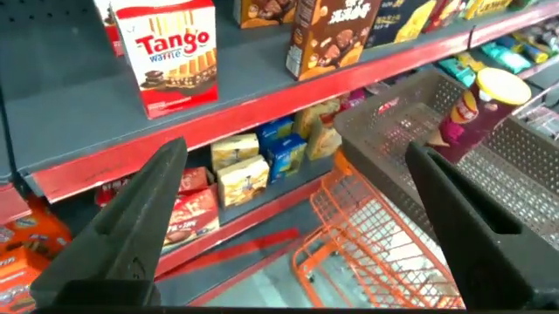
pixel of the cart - (394, 139)
